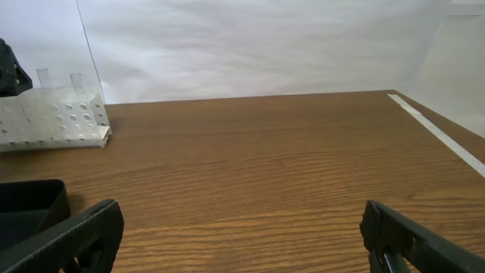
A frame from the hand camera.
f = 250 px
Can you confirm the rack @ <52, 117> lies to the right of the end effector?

Nope.

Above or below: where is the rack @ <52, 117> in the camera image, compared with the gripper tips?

Above.

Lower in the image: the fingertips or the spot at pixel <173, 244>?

The spot at pixel <173, 244>.

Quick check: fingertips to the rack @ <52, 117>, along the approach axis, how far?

About 26.5 cm.

